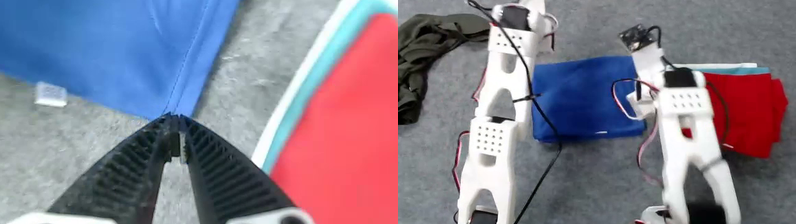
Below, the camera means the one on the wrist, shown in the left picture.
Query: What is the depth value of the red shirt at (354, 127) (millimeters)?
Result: I'd estimate 168 mm.
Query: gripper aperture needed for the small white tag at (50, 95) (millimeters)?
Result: Roughly 19 mm.
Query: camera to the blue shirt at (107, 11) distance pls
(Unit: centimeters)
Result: The camera is 18.0 cm from the blue shirt at (107, 11).
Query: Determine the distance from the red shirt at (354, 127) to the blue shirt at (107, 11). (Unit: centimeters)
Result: 15.1 cm or so.
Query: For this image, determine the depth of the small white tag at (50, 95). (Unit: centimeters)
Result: 19.1 cm from the camera.
